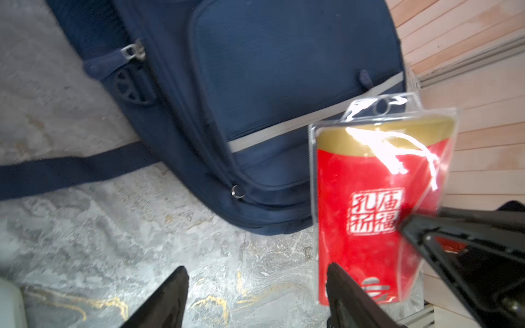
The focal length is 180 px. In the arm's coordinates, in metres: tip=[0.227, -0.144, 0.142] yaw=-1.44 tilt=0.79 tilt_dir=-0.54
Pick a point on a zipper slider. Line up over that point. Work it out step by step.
Zipper slider: at (99, 66)
Going straight down, the gripper lands at: (191, 231)
Error right in the picture ≈ -0.083 m
Error up in the picture ≈ 0.126 m
Picture right, in the arm's axes = (cos(yaw), sin(yaw)) = (cos(-1.44), sin(-1.44)) = (0.130, -0.991)
Picture up, in the arm's axes = (-sin(yaw), cos(yaw)) = (0.991, 0.130)
Move = error right × picture right + error up × picture up = -0.083 × (0.130, -0.991) + 0.126 × (0.991, 0.130) = (0.114, 0.099) m
Goal = tip + move = (0.227, -0.144) + (0.114, 0.099) = (0.341, -0.045) m
Distance to move = √(0.114² + 0.099²) = 0.151 m
Lined up before moving (within 0.02 m)? 0.151 ≥ 0.02, so no
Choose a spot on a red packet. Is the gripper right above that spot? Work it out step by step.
Red packet: at (383, 161)
Going straight down, the gripper lands at: (191, 231)
Error right in the picture ≈ 0.076 m
Error up in the picture ≈ 0.059 m
Picture right, in the arm's axes = (cos(yaw), sin(yaw)) = (cos(-1.44), sin(-1.44)) = (0.130, -0.991)
Picture up, in the arm's axes = (-sin(yaw), cos(yaw)) = (0.991, 0.130)
Move = error right × picture right + error up × picture up = 0.076 × (0.130, -0.991) + 0.059 × (0.991, 0.130) = (0.068, -0.068) m
Goal = tip + move = (0.227, -0.144) + (0.068, -0.068) = (0.295, -0.212) m
Distance to move = √(0.068² + (-0.068)²) = 0.096 m
Lined up (within 0.02 m)? 0.096 ≥ 0.02, so no
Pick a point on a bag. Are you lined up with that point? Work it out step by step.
Bag: at (227, 73)
Going straight down, the gripper lands at: (191, 231)
Error right in the picture ≈ -0.001 m
Error up in the picture ≈ 0.126 m
Picture right, in the arm's axes = (cos(yaw), sin(yaw)) = (cos(-1.44), sin(-1.44)) = (0.130, -0.991)
Picture up, in the arm's axes = (-sin(yaw), cos(yaw)) = (0.991, 0.130)
Move = error right × picture right + error up × picture up = -0.001 × (0.130, -0.991) + 0.126 × (0.991, 0.130) = (0.125, 0.017) m
Goal = tip + move = (0.227, -0.144) + (0.125, 0.017) = (0.352, -0.127) m
Distance to move = √(0.125² + 0.017²) = 0.126 m
Lined up (within 0.02 m)? 0.126 ≥ 0.02, so no
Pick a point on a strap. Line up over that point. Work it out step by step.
Strap: at (42, 175)
Going straight down, the gripper lands at: (191, 231)
Error right in the picture ≈ -0.117 m
Error up in the picture ≈ 0.053 m
Picture right, in the arm's axes = (cos(yaw), sin(yaw)) = (cos(-1.44), sin(-1.44)) = (0.130, -0.991)
Picture up, in the arm's axes = (-sin(yaw), cos(yaw)) = (0.991, 0.130)
Move = error right × picture right + error up × picture up = -0.117 × (0.130, -0.991) + 0.053 × (0.991, 0.130) = (0.037, 0.123) m
Goal = tip + move = (0.227, -0.144) + (0.037, 0.123) = (0.264, -0.021) m
Distance to move = √(0.037² + 0.123²) = 0.128 m
Lined up before moving (within 0.02 m)? 0.128 ≥ 0.02, so no
